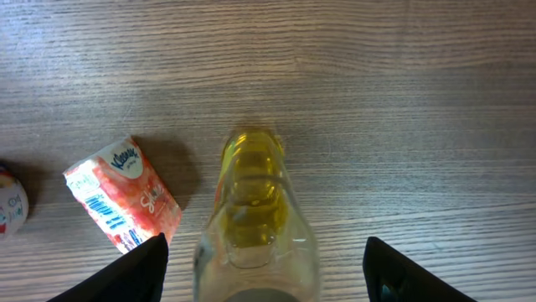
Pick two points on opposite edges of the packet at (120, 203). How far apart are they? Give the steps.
True span ≈ 4.8 cm
Edges: (95, 221), (159, 178)
Span in pixels = sqrt((159 - 95)^2 + (221 - 178)^2) = 77 px
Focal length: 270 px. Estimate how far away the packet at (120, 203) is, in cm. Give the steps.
Depth = focal length * true span / span in pixels = 270 * 4.8 / 77 = 16.8 cm
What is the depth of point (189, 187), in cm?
21.5
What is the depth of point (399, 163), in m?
0.218
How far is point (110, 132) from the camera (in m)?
0.198
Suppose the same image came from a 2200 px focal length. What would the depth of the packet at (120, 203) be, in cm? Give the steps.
Depth = focal length * true span / span in pixels = 2200 * 4.8 / 77 = 137.1 cm
